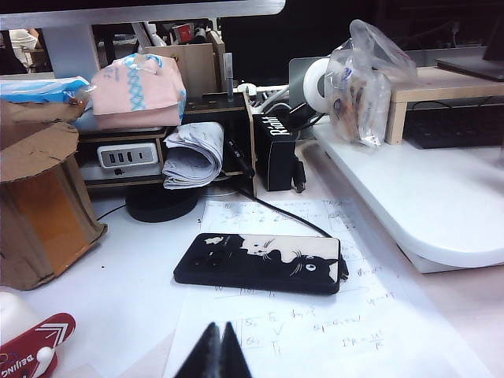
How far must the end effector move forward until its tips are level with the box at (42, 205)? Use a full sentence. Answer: The along-axis distance from the fingertips to the box at (42, 205) works out to 23.0 cm.
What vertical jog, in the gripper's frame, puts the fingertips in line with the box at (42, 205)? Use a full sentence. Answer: In the gripper frame, the vertical correction needed to align with the box at (42, 205) is 12.0 cm down.
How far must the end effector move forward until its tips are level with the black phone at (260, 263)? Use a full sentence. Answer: The along-axis distance from the fingertips to the black phone at (260, 263) works out to 21.3 cm.
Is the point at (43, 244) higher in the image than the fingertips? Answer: Yes.
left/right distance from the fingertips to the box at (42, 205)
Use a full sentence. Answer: For the fingers to line up with the box at (42, 205), the hand should shift 20.8 cm left.
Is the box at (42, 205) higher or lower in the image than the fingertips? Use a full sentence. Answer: In the image, the box at (42, 205) appears higher than the fingertips.
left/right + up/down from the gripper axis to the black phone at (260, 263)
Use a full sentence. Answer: The in-plane displacement from the gripper axis to the black phone at (260, 263) amounts to 0.8 cm right and 17.9 cm down.
